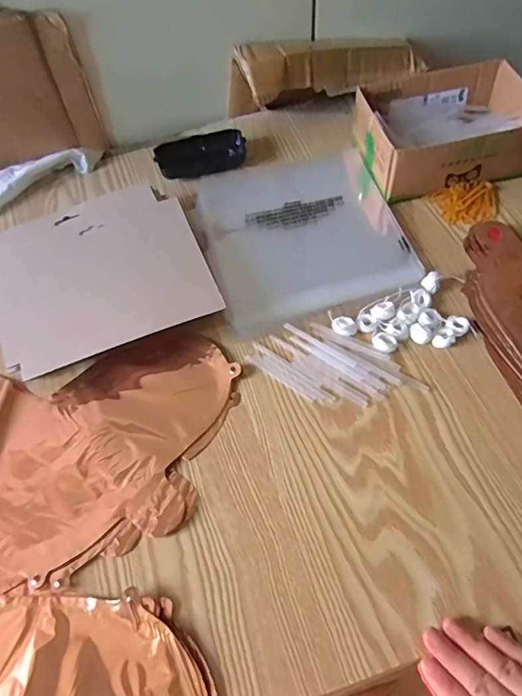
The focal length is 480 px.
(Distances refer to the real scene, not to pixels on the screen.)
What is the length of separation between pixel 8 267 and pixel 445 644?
0.509 meters

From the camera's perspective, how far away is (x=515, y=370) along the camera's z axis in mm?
449

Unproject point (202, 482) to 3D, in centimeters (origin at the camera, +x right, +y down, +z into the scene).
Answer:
(-5.0, 11.5, 41.5)

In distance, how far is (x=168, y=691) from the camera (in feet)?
1.106

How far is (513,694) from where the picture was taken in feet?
1.035

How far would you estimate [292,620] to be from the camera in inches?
14.18

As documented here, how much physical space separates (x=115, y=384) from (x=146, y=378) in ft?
0.101

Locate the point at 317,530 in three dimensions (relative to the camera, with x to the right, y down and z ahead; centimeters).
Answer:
(4.5, 14.7, 39.0)

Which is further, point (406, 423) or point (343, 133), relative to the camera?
point (343, 133)

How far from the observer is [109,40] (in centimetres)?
65.5

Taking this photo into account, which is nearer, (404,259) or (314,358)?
(314,358)

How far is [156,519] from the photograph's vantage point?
0.396 meters

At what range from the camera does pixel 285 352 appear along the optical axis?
0.474 m

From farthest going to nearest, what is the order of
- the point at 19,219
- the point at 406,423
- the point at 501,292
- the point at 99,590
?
the point at 19,219, the point at 501,292, the point at 406,423, the point at 99,590

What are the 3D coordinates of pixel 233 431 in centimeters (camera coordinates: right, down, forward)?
(-2.5, 7.5, 43.6)

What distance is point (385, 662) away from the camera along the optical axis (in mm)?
343

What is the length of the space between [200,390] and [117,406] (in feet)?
0.259

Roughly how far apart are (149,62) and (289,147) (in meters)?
0.242

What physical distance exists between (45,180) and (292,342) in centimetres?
40.4

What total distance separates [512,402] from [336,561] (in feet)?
0.697

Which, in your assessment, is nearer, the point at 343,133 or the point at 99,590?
the point at 99,590

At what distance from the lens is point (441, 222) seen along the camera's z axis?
1.797 ft

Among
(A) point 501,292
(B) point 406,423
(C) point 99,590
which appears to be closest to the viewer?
(C) point 99,590
